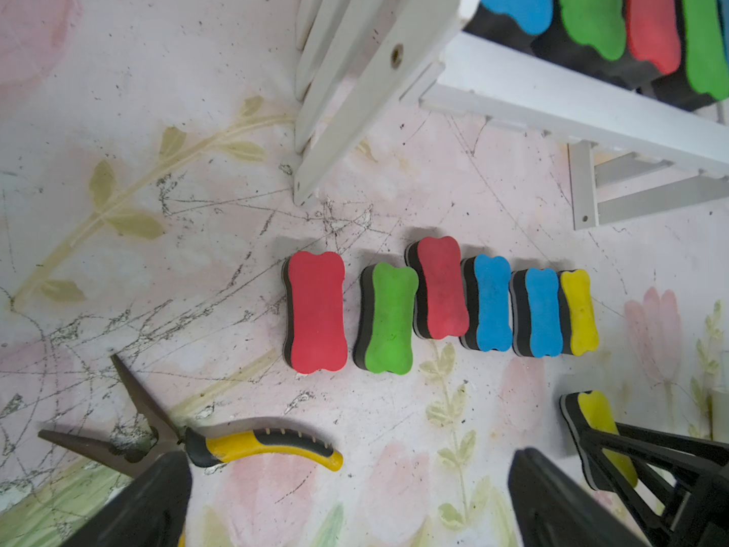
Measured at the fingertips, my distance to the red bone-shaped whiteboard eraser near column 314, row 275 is 13.5 centimeters.
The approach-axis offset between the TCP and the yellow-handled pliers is 6.6 centimeters.
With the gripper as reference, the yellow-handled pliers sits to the left.
